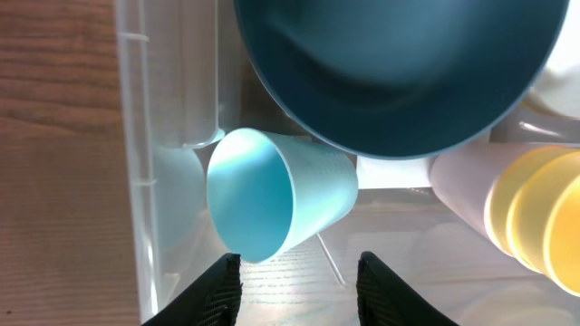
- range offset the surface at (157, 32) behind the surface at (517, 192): 5 cm
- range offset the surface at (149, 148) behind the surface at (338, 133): 7 cm
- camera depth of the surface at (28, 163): 23 cm
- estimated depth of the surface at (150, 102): 23 cm
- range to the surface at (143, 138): 23 cm
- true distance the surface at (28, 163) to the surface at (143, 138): 9 cm
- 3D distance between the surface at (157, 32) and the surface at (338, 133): 16 cm
